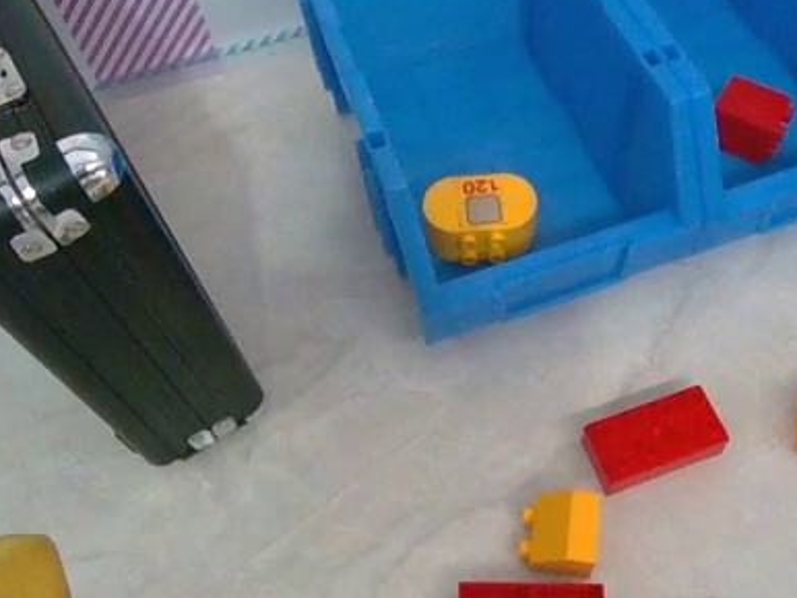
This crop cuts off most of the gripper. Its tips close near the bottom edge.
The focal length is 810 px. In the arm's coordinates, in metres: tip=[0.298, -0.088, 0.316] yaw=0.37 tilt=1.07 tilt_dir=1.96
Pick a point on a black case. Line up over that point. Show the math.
Black case: pixel (27, 207)
Going straight down, the gripper lands: below the picture
Error right in the picture ≈ -0.135 m
Error up in the picture ≈ 0.133 m
Picture right, in the arm's axes = (cos(yaw), sin(yaw)) = (cos(0.37), sin(0.37)) = (0.932, 0.362)
Picture up, in the arm's axes = (-sin(yaw), cos(yaw)) = (-0.362, 0.932)
Move = error right × picture right + error up × picture up = -0.135 × (0.932, 0.362) + 0.133 × (-0.362, 0.932) = (-0.174, 0.075) m
New position = tip + move = (0.298, -0.088) + (-0.174, 0.075) = (0.124, -0.013) m
Distance to move = √((-0.174)² + 0.075²) = 0.189 m
Already lined up (within 0.02 m)? 0.189 ≥ 0.02, so no
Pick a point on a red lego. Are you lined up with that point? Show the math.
Red lego: pixel (670, 434)
Going straight down, the gripper lands: below the picture
Error right in the picture ≈ 0.089 m
Error up in the picture ≈ 0.137 m
Picture right, in the arm's axes = (cos(yaw), sin(yaw)) = (cos(0.37), sin(0.37)) = (0.932, 0.362)
Picture up, in the arm's axes = (-sin(yaw), cos(yaw)) = (-0.362, 0.932)
Move = error right × picture right + error up × picture up = 0.089 × (0.932, 0.362) + 0.137 × (-0.362, 0.932) = (0.033, 0.160) m
New position = tip + move = (0.298, -0.088) + (0.033, 0.160) = (0.331, 0.072) m
Distance to move = √(0.033² + 0.160²) = 0.163 m
Lined up (within 0.02 m)? 0.163 ≥ 0.02, so no
